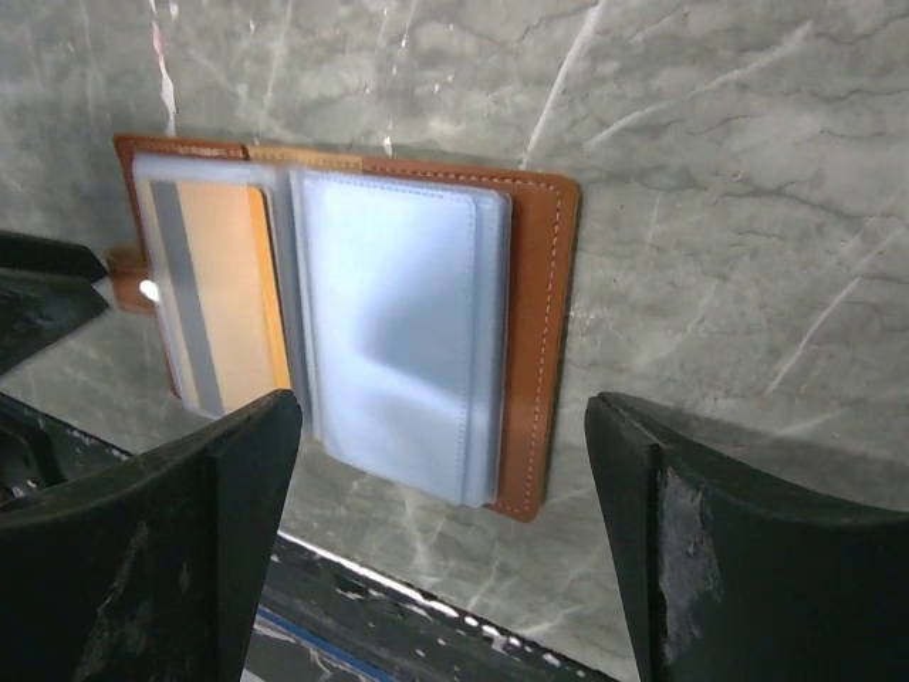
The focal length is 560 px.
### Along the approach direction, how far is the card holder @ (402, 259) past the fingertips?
Roughly 2.8 cm.

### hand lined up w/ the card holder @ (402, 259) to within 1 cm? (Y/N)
N.

